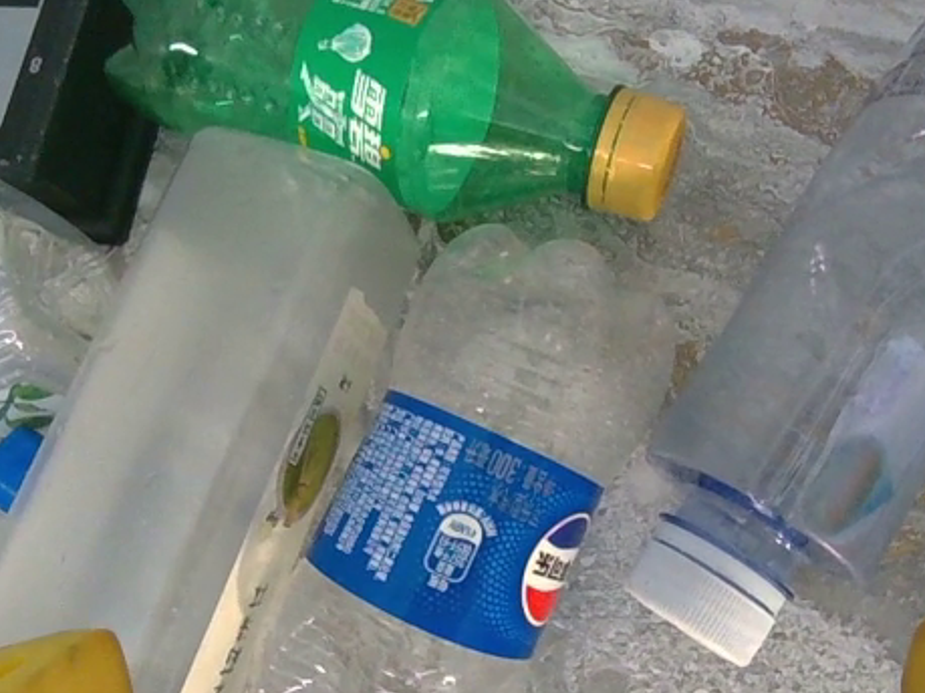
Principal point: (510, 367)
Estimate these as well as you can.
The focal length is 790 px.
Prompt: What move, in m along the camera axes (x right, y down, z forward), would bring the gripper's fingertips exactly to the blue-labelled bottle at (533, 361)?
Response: (0.004, -0.037, 0.069)

